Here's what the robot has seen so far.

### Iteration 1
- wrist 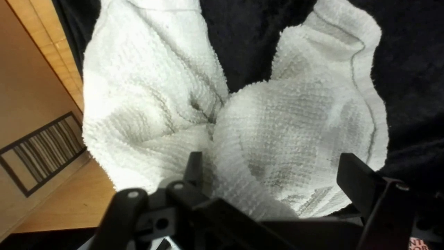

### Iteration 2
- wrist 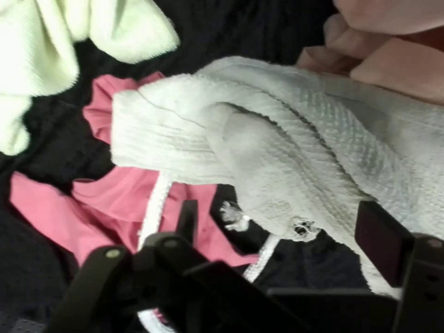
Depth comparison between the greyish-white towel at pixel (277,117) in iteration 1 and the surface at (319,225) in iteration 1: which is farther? The greyish-white towel at pixel (277,117) in iteration 1.
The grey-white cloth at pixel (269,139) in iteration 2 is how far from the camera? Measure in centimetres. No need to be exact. 19 cm.
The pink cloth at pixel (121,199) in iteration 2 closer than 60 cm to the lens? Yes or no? Yes.
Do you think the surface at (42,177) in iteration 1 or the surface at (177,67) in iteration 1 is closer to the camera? The surface at (177,67) in iteration 1.
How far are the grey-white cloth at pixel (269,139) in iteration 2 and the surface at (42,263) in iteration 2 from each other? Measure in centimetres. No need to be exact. 36 cm.
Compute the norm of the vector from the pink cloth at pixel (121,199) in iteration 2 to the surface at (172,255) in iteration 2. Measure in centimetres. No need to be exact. 20 cm.
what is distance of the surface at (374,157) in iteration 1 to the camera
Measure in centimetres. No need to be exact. 17 cm.
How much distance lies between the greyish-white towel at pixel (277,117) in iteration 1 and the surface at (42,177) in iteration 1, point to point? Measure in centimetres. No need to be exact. 19 cm.
